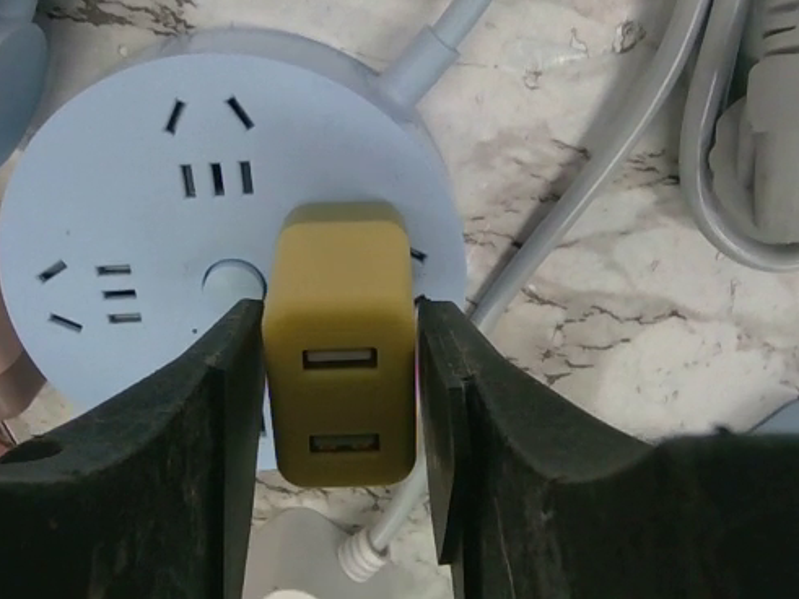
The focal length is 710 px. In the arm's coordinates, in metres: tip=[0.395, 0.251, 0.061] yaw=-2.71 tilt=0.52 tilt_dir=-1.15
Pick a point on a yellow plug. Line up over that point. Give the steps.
Yellow plug: pixel (340, 301)
Where the gripper would land: (345, 313)
Gap right in the image ≈ 0.000 m
Gap up in the image ≈ 0.015 m
Image right, in the arm's axes = (cos(yaw), sin(yaw)) = (cos(-2.71), sin(-2.71)) = (-0.908, -0.418)
Image up, in the arm's axes = (-sin(yaw), cos(yaw)) = (0.418, -0.908)
Move = gap right · image right + gap up · image up = 0.000 · (-0.908, -0.418) + 0.015 · (0.418, -0.908) = (0.006, -0.014) m
Target = tip + move = (0.395, 0.251) + (0.006, -0.014) = (0.401, 0.237) m
Distance to move = √(0.006² + (-0.014)²) = 0.015 m
Already lined up (within 0.02 m)? 0.015 < 0.02, so yes
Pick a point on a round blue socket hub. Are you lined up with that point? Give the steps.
Round blue socket hub: pixel (236, 131)
Where the gripper would land: (345, 313)
Gap right in the image ≈ -0.023 m
Gap up in the image ≈ 0.037 m
Image right, in the arm's axes = (cos(yaw), sin(yaw)) = (cos(-2.71), sin(-2.71)) = (-0.908, -0.418)
Image up, in the arm's axes = (-sin(yaw), cos(yaw)) = (0.418, -0.908)
Move = gap right · image right + gap up · image up = -0.023 · (-0.908, -0.418) + 0.037 · (0.418, -0.908) = (0.036, -0.024) m
Target = tip + move = (0.395, 0.251) + (0.036, -0.024) = (0.431, 0.227) m
Distance to move = √(0.036² + (-0.024)²) = 0.043 m
Lined up (within 0.02 m)? 0.043 ≥ 0.02, so no
